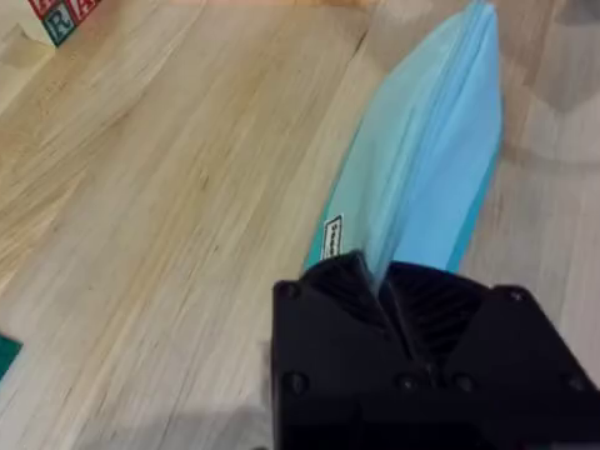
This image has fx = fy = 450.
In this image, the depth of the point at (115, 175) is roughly 0.312 metres.
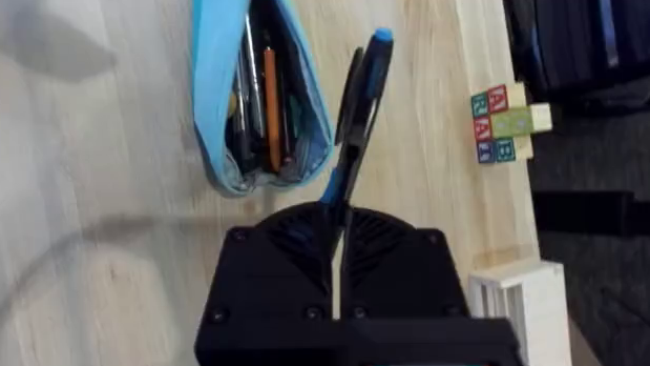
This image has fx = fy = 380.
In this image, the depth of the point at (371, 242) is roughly 0.163 metres.
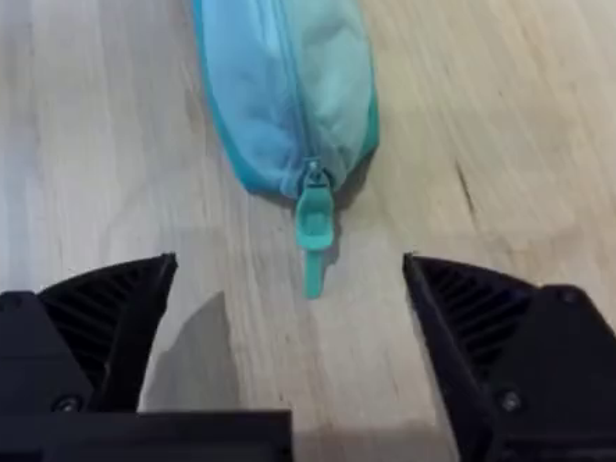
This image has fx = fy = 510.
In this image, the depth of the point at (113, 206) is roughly 0.282 metres.
